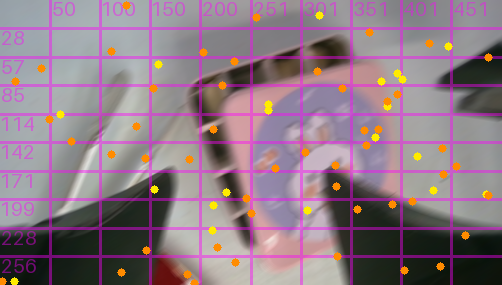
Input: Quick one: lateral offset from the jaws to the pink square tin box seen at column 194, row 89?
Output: Something like 5.6 centimeters left.
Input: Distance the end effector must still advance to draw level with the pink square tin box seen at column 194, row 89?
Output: 12.5 centimeters from the fingertips.
